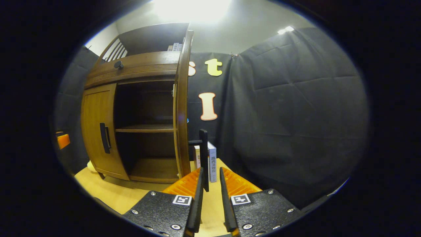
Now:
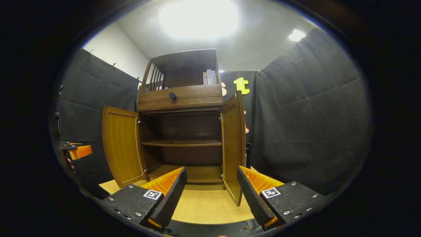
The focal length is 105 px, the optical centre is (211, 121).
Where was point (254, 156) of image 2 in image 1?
[223, 147]
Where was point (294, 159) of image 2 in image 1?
[271, 152]
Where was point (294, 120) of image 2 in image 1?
[272, 107]
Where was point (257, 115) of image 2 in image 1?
[227, 100]
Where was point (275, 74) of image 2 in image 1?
[254, 58]
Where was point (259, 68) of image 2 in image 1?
[236, 52]
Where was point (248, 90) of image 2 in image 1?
[220, 72]
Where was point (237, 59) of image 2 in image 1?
[215, 41]
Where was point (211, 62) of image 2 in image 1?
[181, 36]
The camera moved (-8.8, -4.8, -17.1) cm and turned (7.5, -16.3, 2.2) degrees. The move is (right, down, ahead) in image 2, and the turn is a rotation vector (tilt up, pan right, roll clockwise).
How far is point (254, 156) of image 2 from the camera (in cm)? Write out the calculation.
In image 1: (223, 147)
Lens distortion: too large to triangulate
Depth by eye: about 128.4 cm
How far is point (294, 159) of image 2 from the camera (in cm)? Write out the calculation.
In image 1: (271, 152)
Lens distortion: too large to triangulate
Depth by eye: about 65.7 cm
